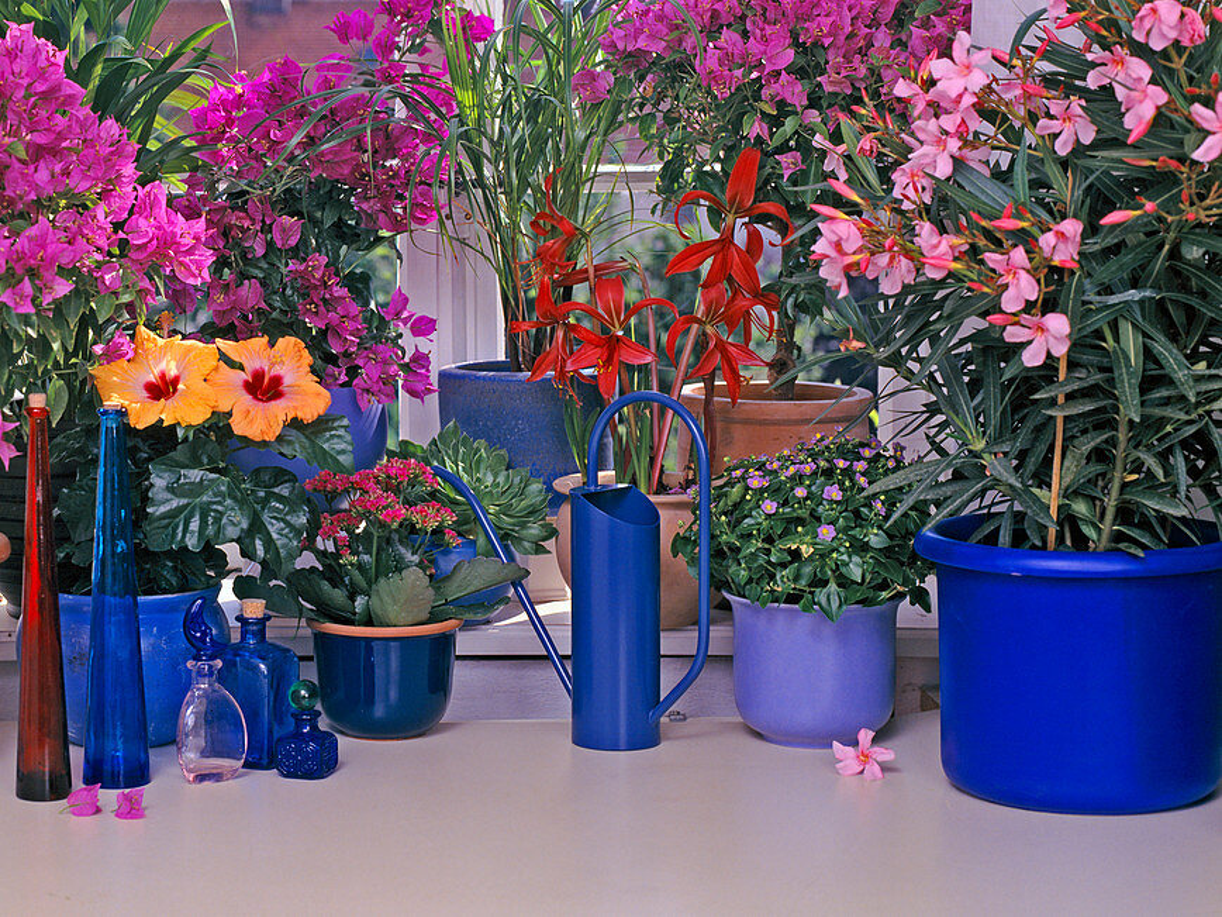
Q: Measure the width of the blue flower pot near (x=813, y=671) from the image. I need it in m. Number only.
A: 0.14
